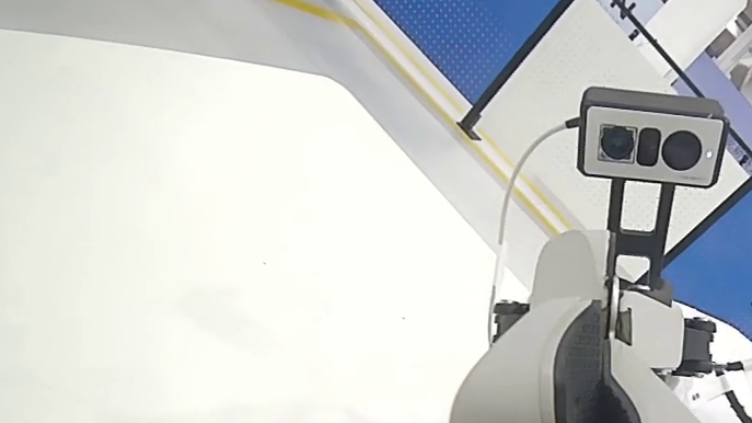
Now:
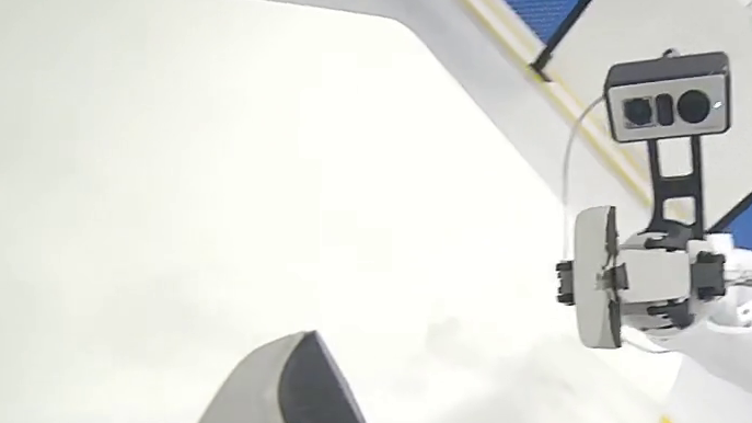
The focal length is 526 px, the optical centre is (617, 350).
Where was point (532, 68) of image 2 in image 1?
[460, 127]
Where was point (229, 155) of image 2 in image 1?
[163, 204]
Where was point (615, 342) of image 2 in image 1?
moved
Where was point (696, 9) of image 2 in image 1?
[618, 77]
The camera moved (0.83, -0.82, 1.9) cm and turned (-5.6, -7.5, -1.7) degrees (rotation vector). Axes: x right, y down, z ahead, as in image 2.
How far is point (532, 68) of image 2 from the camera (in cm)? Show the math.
Same point in image 1: (460, 127)
Lens distortion: small
Without the rotation = (460, 127) rotated by (5.6, 7.5, 1.7) degrees = (534, 68)
Shift in x = 534 − 532 = 2 px, too small to triangulate
Depth ≈ 291.9 cm
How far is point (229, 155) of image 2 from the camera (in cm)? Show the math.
Same point in image 1: (163, 204)
Lens distortion: too large to triangulate
Depth ≈ 36.5 cm
